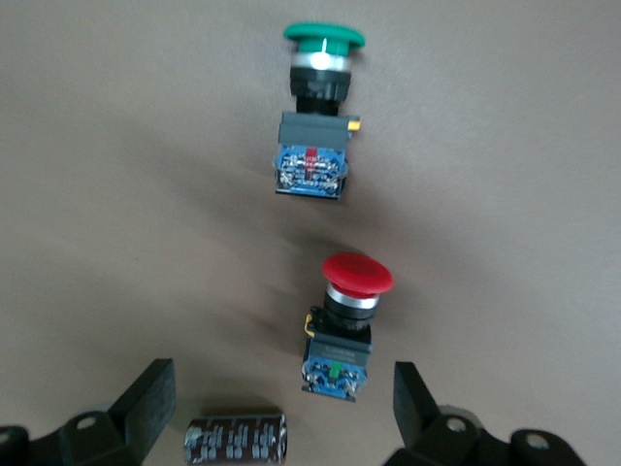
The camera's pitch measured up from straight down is 15 degrees.
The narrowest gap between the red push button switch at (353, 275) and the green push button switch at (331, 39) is 3.9 inches.
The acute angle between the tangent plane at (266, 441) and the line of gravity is 48 degrees.
